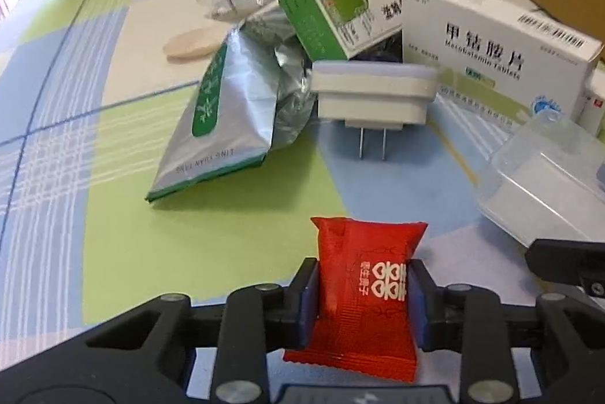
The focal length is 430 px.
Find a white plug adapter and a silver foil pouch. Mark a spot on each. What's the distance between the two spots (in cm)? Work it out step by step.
White plug adapter: at (374, 96), depth ≈ 20.8 cm
Silver foil pouch: at (229, 118), depth ≈ 21.3 cm
Offset across the image ≈ 7.4 cm
Depth offset = 21.3 - 20.8 = 0.5 cm
Straight-line distance = √(offset across the image² + depth offset²) = √(7.4² + 0.5²) = 7.4 cm
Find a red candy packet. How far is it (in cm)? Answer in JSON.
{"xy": [369, 285], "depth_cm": 14.4}
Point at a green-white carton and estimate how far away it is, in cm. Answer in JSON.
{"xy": [344, 15], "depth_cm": 24.8}
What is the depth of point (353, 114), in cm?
21.2
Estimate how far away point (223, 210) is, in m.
0.218
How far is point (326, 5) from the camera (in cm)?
24.0
